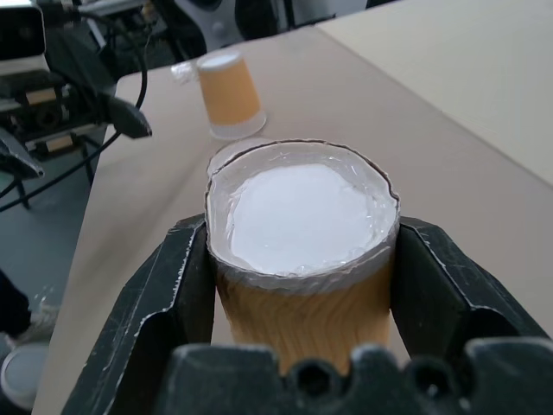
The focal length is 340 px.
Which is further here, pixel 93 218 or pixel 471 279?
pixel 93 218

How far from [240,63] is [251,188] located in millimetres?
306

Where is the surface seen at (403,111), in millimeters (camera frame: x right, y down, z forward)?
(144, -104, 376)

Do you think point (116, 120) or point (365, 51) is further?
point (365, 51)

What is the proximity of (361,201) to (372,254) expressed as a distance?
0.77 inches

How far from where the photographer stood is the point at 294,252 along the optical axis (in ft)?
0.254

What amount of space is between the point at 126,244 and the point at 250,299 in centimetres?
25.3

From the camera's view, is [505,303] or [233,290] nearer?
[505,303]

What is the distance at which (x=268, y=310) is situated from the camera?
0.077 meters

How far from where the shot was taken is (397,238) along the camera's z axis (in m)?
0.085

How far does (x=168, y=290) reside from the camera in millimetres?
63

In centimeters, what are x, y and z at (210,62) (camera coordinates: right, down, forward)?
(-6.6, -15.3, 36.4)

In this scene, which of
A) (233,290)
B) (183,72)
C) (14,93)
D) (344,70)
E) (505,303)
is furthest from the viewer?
(183,72)

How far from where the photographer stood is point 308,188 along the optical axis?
0.097 m

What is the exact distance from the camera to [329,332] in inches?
3.10

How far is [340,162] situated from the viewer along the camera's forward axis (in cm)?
10.5

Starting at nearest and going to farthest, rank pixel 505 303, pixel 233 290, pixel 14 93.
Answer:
pixel 505 303, pixel 233 290, pixel 14 93

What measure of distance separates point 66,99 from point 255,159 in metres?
0.215

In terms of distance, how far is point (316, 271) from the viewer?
0.071m

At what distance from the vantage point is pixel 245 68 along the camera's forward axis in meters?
0.375

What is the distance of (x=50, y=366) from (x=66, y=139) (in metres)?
0.162

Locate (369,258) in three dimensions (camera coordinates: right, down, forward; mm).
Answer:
(21, 11, 73)

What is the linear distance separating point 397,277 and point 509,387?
3.8 cm
